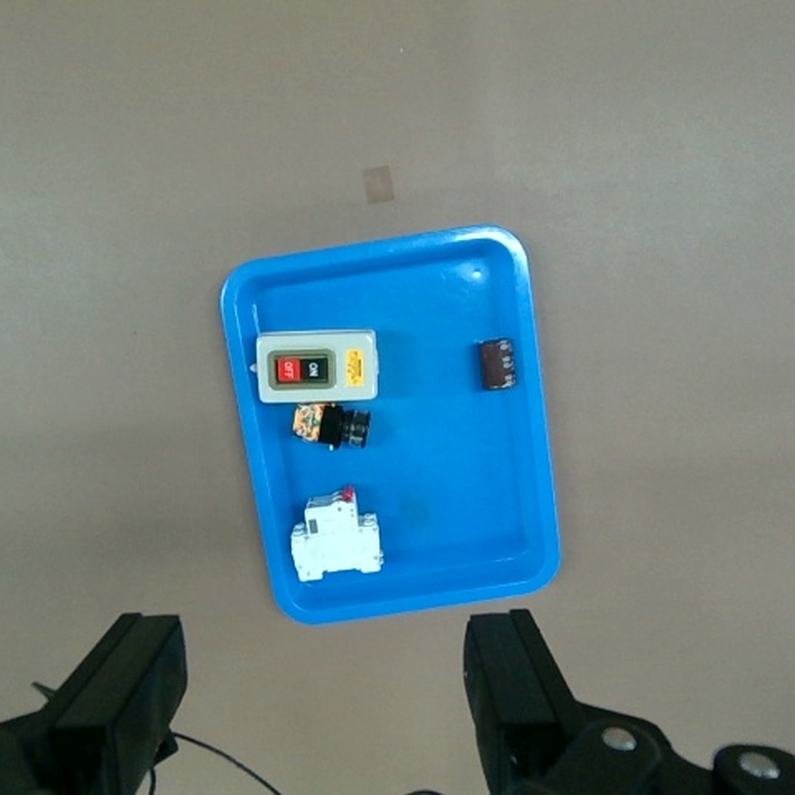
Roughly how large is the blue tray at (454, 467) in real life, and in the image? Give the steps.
Physical size ≈ 33.4 cm
Edge pixels: (368, 243), (421, 609)
Size in pixels = sqrt((421 - 368)^2 + (609 - 243)^2) = 370 px
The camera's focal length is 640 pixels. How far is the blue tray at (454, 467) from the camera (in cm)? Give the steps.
Depth = focal length * physical size / size in pixels = 640 * 33.4 / 370 = 57.8 cm
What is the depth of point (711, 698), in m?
0.64
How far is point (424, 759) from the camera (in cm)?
65.0
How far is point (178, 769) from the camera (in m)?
0.65
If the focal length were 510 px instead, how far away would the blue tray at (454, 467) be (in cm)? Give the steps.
Depth = focal length * physical size / size in pixels = 510 * 33.4 / 370 = 46.0 cm
